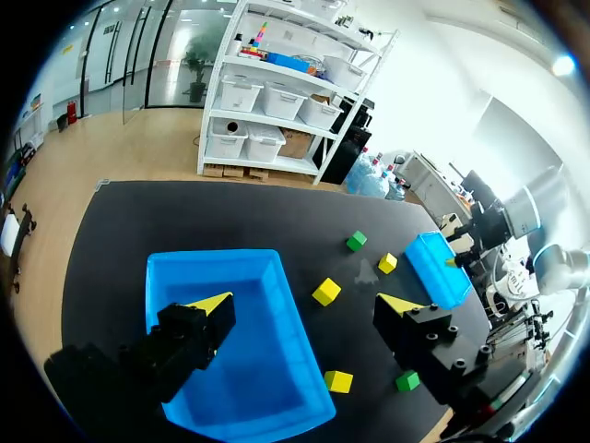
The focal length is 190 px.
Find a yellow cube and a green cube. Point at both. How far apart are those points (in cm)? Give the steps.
Yellow cube: pixel (328, 290), depth ≈ 29.4 cm
Green cube: pixel (357, 240), depth ≈ 40.4 cm
Difference in the image plane ≈ 10.3 cm
Depth difference = 40.4 − 29.4 = 11.0 cm
Total distance = √(difference in the image plane² + depth difference²) = √(10.3² + 11.0²) = 15.1 cm
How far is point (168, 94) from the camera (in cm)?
179.6
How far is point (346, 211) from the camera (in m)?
0.505
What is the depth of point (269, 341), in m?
0.231
